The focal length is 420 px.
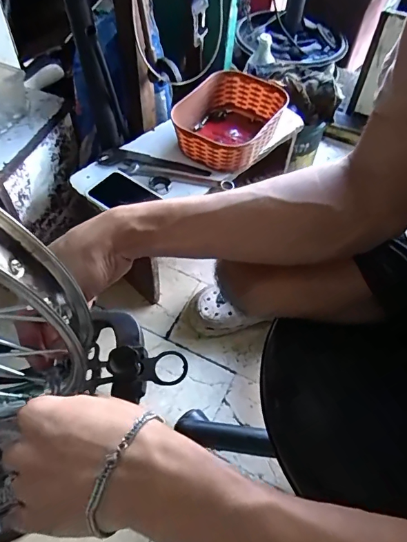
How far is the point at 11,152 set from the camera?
67.9cm

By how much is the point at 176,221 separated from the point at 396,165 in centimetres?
17.9

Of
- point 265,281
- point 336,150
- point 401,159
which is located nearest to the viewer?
point 401,159

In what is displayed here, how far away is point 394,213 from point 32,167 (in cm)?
59.8

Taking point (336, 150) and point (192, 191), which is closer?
point (192, 191)

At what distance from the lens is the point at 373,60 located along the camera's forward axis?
103.5 centimetres

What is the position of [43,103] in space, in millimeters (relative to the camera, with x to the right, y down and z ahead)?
(-289, -303, 759)

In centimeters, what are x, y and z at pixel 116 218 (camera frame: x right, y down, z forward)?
(-7.3, -4.4, 35.0)

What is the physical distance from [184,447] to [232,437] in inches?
17.64

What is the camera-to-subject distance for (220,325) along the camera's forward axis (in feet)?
2.647

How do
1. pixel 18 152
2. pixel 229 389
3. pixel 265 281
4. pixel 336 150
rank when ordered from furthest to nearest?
pixel 336 150
pixel 229 389
pixel 18 152
pixel 265 281

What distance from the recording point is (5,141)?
0.690m

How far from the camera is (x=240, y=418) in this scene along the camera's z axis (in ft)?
2.450

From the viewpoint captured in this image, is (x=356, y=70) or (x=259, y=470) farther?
(x=356, y=70)

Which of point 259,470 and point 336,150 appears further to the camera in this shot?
point 336,150

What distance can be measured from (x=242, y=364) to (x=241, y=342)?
0.048 metres

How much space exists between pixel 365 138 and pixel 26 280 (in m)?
0.272

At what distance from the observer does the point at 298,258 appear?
369mm

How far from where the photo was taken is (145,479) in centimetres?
22.1

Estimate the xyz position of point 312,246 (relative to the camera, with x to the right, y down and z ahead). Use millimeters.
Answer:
(92, -21, 357)

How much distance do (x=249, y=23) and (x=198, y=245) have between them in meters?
1.154

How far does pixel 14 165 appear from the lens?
67.1 cm

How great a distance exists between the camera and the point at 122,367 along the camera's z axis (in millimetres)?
370
